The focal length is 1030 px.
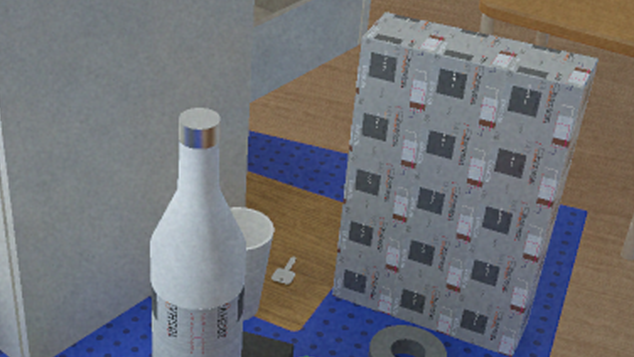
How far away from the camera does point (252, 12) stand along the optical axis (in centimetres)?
97.1

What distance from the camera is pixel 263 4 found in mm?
1257

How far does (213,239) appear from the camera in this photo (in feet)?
2.537

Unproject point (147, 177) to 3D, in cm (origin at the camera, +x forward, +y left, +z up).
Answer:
(94.7, 15.7, 0.1)

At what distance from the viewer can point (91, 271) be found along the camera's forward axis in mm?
937

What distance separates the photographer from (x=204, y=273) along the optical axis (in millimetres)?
776

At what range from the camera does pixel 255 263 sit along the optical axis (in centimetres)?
96.3

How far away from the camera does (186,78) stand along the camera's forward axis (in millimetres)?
933

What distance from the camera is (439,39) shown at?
2.930ft

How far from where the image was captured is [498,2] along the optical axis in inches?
82.99
